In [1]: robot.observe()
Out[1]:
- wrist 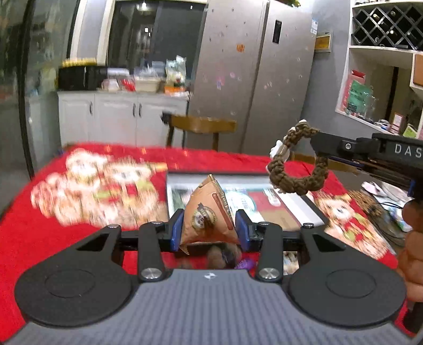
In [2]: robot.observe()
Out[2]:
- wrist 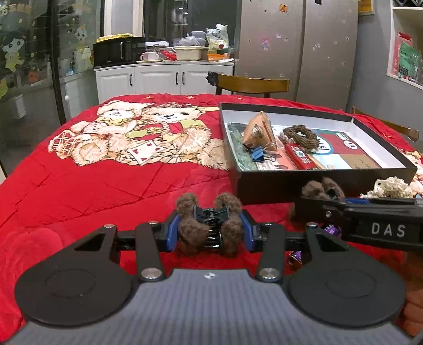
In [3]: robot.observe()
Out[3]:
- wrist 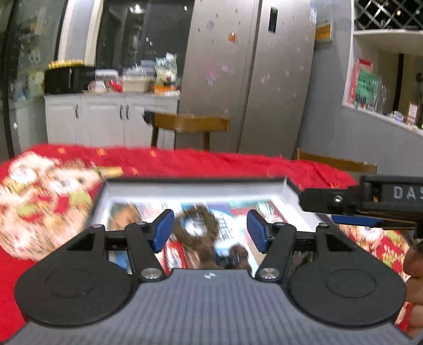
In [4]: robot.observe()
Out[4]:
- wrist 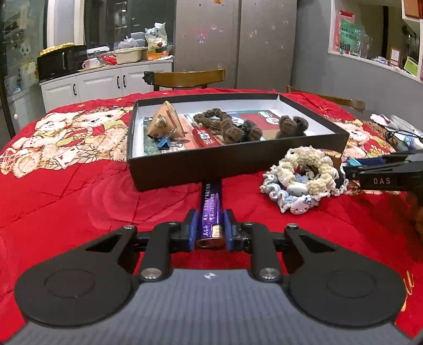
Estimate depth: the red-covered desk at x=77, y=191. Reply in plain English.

Its depth is about 19.0 centimeters.

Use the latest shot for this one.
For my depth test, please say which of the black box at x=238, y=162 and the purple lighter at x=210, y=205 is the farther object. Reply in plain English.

The black box is farther.

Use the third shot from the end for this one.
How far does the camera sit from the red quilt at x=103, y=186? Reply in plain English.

The depth is 20.6 centimeters.

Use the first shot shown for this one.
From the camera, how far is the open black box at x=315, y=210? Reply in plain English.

I'd say 40.6 centimeters.

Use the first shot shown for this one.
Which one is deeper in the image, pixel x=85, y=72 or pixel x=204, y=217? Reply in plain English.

I'd go with pixel x=85, y=72.

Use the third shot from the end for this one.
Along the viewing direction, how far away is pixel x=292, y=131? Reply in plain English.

Approximately 31.3 centimeters.

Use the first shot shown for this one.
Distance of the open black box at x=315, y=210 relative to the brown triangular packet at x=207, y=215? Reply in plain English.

Somewhere around 36.6 centimeters.

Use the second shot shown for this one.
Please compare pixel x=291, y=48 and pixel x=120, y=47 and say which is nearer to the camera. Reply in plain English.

Pixel x=291, y=48 is nearer.

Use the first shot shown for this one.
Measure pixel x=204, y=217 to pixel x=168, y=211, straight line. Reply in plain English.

It's about 25.2 centimeters.

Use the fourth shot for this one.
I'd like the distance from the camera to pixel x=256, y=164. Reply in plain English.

About 22.7 centimeters from the camera.

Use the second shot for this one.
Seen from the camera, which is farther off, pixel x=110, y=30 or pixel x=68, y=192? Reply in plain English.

Pixel x=110, y=30 sits farther back.

